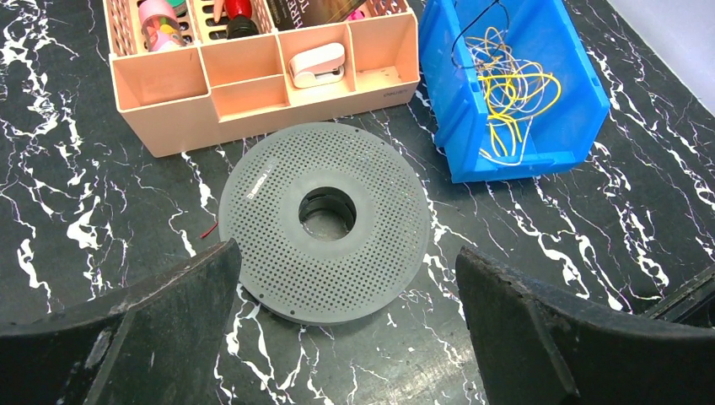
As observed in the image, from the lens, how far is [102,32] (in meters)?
0.461

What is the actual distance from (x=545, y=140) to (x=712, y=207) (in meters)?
0.259

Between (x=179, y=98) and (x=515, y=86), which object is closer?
(x=179, y=98)

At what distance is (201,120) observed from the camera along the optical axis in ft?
1.246

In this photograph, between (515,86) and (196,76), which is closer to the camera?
(196,76)

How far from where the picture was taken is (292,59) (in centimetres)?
41.7

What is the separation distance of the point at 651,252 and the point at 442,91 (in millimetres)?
332

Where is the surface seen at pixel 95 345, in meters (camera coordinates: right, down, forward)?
(-0.047, 0.026, 0.066)

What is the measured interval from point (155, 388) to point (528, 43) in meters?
0.543

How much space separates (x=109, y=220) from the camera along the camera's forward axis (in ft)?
1.246

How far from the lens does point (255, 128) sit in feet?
1.394

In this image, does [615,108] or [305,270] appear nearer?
[305,270]

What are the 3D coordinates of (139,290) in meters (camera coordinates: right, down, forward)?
(-0.055, 0.022, 0.093)

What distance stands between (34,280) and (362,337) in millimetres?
327

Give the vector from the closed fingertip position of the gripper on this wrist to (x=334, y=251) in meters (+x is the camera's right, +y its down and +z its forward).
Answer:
(-0.013, 0.024, 0.183)

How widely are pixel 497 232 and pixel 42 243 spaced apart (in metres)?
0.491

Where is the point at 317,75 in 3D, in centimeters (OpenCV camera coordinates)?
(-4.0, -15.6, 43.4)

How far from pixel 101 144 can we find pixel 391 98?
13.57 inches

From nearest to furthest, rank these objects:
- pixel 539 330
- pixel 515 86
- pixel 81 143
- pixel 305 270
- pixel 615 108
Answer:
pixel 539 330 → pixel 305 270 → pixel 81 143 → pixel 515 86 → pixel 615 108

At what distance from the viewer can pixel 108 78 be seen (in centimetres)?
43.8

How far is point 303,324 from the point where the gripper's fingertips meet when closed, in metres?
0.212

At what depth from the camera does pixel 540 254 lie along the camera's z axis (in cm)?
43.1

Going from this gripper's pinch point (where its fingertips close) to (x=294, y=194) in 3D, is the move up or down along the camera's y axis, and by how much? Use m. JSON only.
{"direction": "up", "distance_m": 0.029}

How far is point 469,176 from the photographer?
0.409m

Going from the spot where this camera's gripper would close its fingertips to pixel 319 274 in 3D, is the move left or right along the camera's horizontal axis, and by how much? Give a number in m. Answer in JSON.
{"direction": "left", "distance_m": 0.026}

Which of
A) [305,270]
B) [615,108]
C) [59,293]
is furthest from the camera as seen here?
[615,108]

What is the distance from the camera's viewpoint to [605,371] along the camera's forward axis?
0.061 meters
